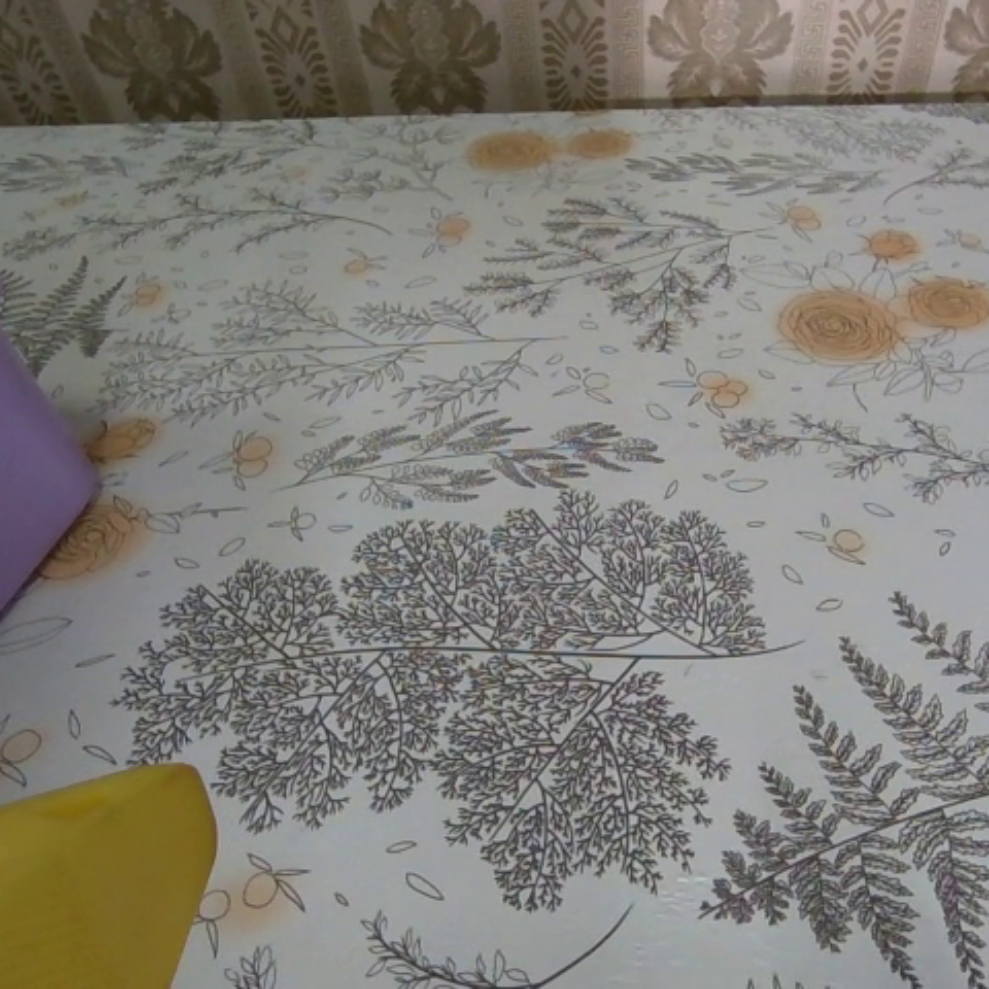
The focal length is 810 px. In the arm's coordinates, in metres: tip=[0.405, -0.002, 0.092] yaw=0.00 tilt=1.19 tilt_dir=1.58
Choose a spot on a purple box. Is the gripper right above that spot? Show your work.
Purple box: pixel (15, 479)
Spot straight below the gripper: (627, 966)
Gap right in the image ≈ -0.149 m
Gap up in the image ≈ 0.104 m
Image right, in the arm's axes = (cos(yaw), sin(yaw)) = (cos(0.00), sin(0.00)) = (1.000, 0.000)
Image up, in the arm's axes = (-sin(yaw), cos(yaw)) = (0.000, 1.000)
Move = gap right × image right + gap up × image up = -0.149 × (1.000, 0.000) + 0.104 × (0.000, 1.000) = (-0.149, 0.104) m
Target = tip + move = (0.405, -0.002) + (-0.149, 0.104) = (0.256, 0.102) m
Length of the move = √((-0.149)² + 0.104²) = 0.182 m
Lined up (within 0.02 m)? 0.182 ≥ 0.02, so no
